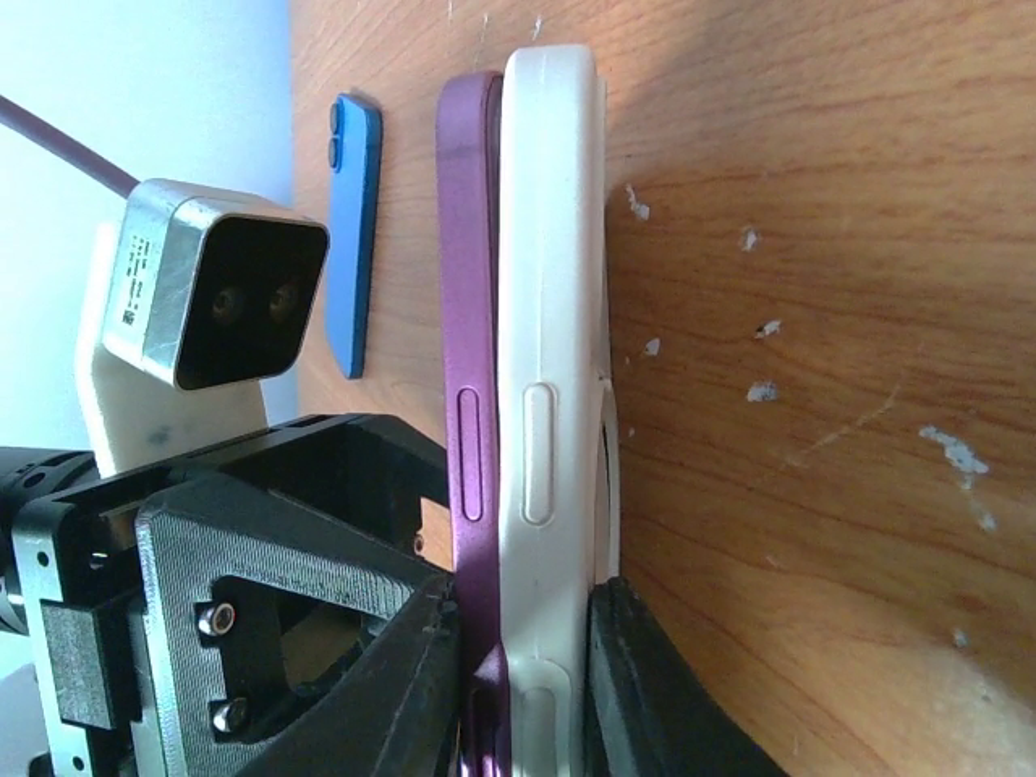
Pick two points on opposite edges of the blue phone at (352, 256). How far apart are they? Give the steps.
Real span ~ 14.6 cm
Endpoints: (349, 378), (356, 98)
Span in the image = sqrt((356 - 349)**2 + (378 - 98)**2) = 280 px
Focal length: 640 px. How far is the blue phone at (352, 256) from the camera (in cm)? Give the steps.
Distance from the camera = focal length * real span / span in the image = 640 * 14.6 / 280 = 33.4 cm
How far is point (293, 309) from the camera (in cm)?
16.4
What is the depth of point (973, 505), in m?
0.083
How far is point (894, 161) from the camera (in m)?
0.089
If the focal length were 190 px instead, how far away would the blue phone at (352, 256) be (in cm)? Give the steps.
Distance from the camera = focal length * real span / span in the image = 190 * 14.6 / 280 = 9.9 cm
